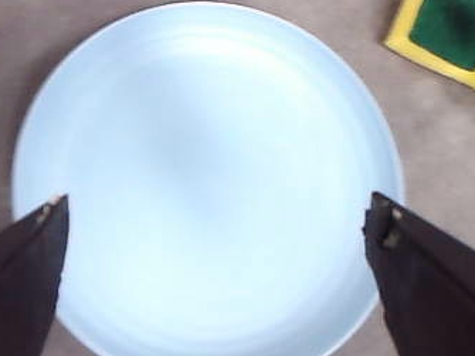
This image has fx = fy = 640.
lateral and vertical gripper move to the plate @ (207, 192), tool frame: left by 0.2 inches, down by 4.2 inches
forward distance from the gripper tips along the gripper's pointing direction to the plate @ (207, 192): 7.7 inches
